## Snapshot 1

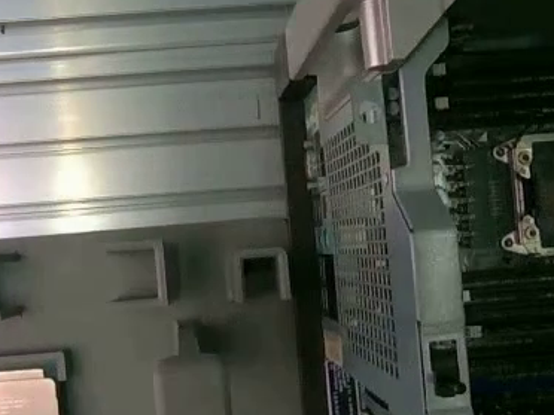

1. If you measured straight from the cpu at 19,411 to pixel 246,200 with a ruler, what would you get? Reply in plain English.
Around 7.4 inches.
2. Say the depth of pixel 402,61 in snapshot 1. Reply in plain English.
9.0 inches, roughly.
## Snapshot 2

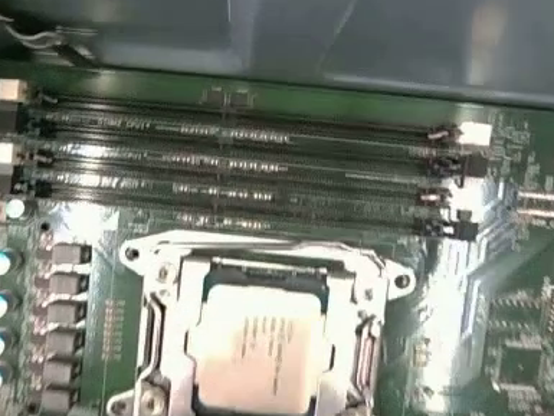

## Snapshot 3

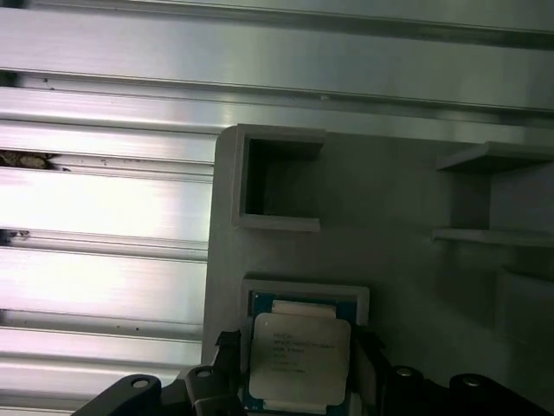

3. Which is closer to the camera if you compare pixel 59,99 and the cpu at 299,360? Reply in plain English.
The cpu at 299,360 is closest.
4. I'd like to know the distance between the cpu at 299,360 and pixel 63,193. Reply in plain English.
5.5 inches or so.
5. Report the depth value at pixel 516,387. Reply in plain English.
Approximately 6.5 inches.
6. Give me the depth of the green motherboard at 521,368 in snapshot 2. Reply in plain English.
I'd estimate 8.1 inches.
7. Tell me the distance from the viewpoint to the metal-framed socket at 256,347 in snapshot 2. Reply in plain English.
It's roughly 7.6 inches from the lens.
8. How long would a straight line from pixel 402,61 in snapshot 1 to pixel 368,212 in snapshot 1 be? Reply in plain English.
Around 2.6 inches, point to point.
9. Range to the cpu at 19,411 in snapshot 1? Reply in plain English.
It's roughly 12.8 inches from the lens.
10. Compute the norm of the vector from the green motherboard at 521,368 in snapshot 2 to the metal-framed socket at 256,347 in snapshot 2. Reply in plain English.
Around 3.7 inches, point to point.
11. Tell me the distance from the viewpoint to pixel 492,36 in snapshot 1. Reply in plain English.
14.3 inches, roughly.
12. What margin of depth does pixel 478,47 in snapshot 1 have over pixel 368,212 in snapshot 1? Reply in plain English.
Pixel 478,47 in snapshot 1 is 4.8 inches farther back.
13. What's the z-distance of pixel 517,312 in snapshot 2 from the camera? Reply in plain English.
Estimated at 8.1 inches.
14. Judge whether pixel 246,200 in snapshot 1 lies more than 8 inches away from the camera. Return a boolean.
true
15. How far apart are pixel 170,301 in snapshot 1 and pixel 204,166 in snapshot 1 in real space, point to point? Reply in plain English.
They're about 3.5 inches apart.
